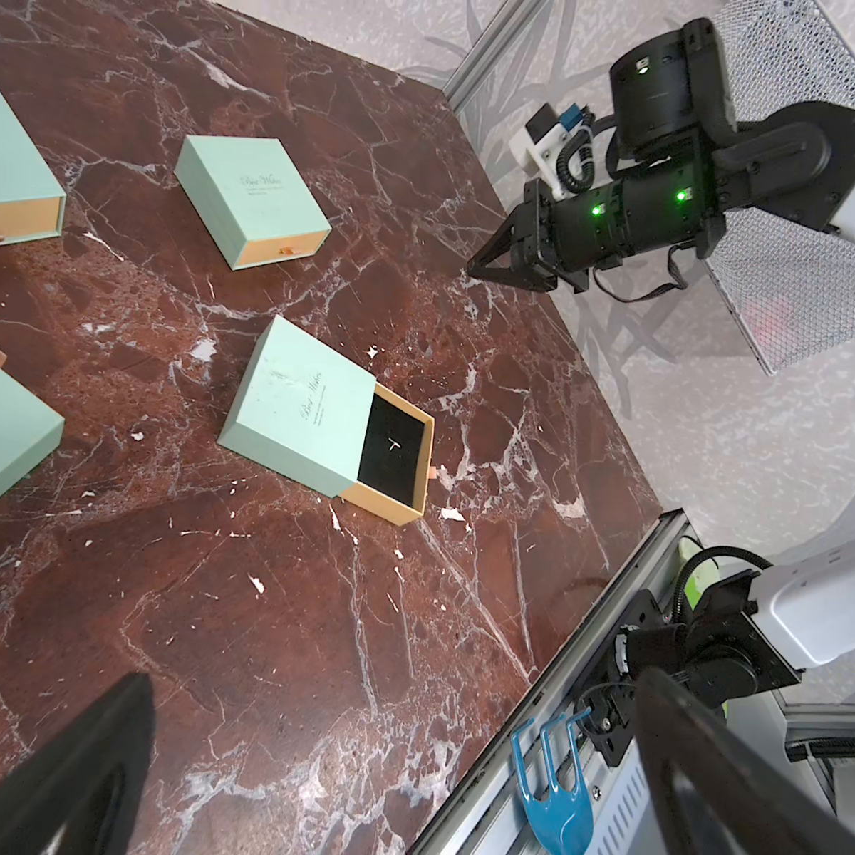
How far from the tips of my gripper is the earrings located at column 393, row 445 (centimetres)? Just the number.
29.7

